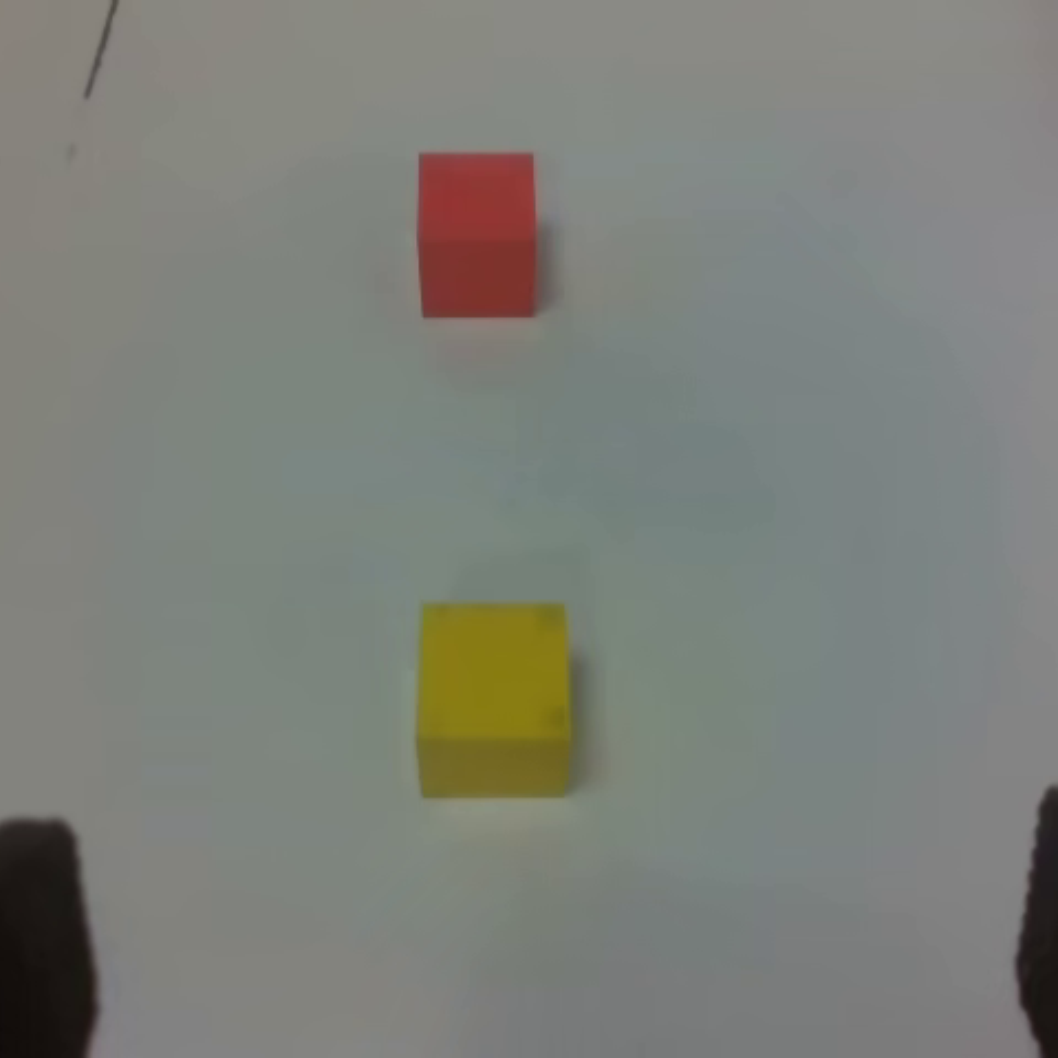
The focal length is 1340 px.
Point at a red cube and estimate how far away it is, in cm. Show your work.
Position in the image: (477, 230)
Edges: (477, 155), (477, 316)
Size in the image = 316 - 155 = 161 px
Physical size ≈ 5.4 cm
Distance = focal length · physical size / size in the image = 1340 · 5.4 / 161 = 44.9 cm
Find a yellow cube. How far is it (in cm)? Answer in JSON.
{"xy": [490, 697], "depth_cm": 34.6}
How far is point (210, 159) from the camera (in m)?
0.522
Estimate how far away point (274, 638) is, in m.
0.398
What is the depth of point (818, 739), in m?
0.383
